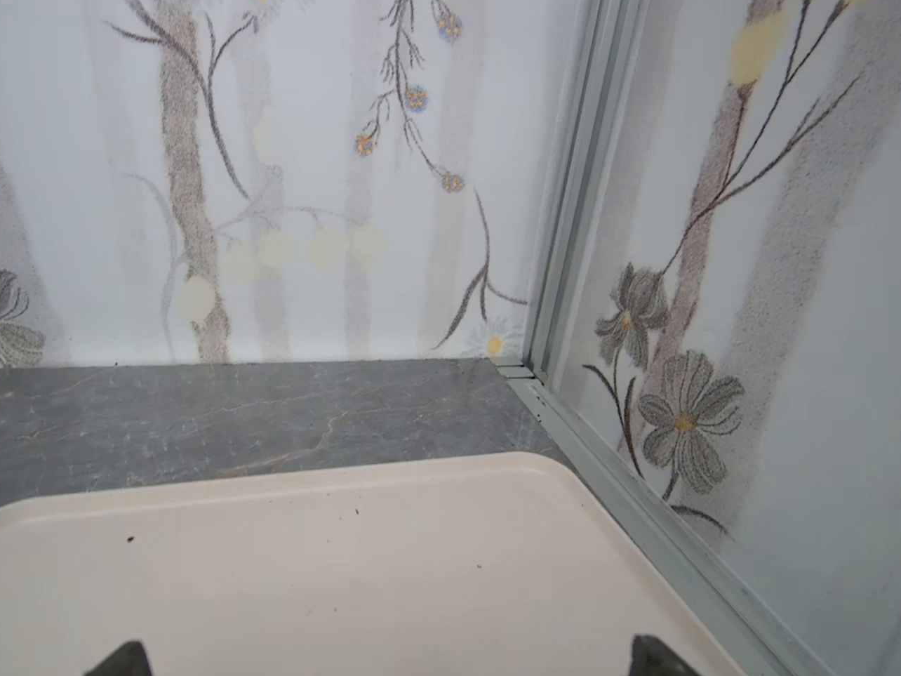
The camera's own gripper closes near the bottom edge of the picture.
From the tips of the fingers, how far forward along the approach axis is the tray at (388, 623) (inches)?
4.2
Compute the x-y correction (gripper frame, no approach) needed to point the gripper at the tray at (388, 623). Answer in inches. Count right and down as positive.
0.1, 4.7
